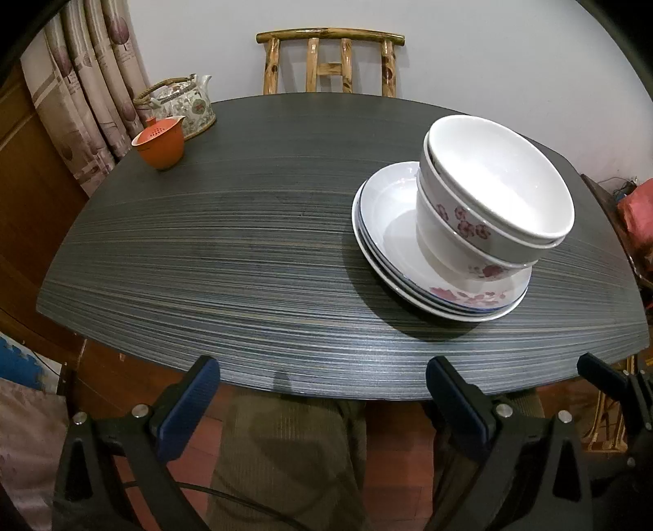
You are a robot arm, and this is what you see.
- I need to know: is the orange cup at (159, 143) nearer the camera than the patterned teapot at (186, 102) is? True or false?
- True
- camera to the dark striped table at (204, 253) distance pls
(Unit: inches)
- Approx. 9.4 in
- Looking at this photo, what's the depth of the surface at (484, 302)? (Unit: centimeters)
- Approx. 16.9 cm
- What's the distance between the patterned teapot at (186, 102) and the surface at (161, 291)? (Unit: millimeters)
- Approx. 370 mm
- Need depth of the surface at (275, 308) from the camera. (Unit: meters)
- Approx. 0.208 m
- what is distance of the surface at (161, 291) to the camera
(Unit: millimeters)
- Approx. 217 mm
